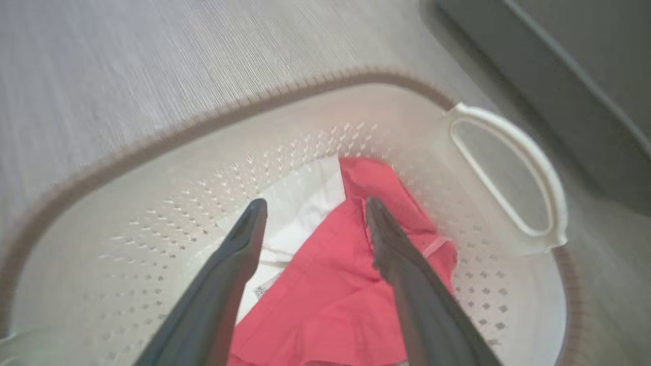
Give the depth of the spot at pixel x=317, y=52 relative to the camera. Give it in inches. Digits only.
16.2
Which one's nearer, the spot at pixel x=64, y=133 or the spot at pixel x=464, y=228?
spot at pixel x=464, y=228
What's the as-the-crow-flies distance from the spot at pixel x=464, y=228 to the spot at pixel x=489, y=217 (inches)? Digits only.
1.0
How far is the spot at pixel x=317, y=52 away from the spot at pixel x=48, y=152 (inches)? Digits only.
15.1
Between the spot at pixel x=161, y=81 and the spot at pixel x=493, y=58, what's the distance (inches)? Digits only.
19.2
nearer the camera? the spot at pixel x=161, y=81 or the spot at pixel x=48, y=152
spot at pixel x=48, y=152
